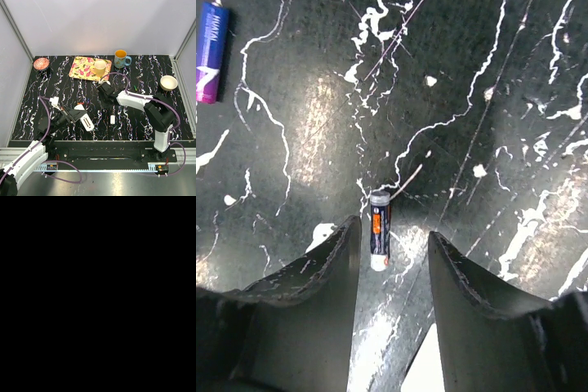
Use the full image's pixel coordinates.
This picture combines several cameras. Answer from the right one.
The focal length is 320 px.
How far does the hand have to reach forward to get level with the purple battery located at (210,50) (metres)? 0.062 m
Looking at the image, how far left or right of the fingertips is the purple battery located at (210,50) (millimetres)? left: 82 mm
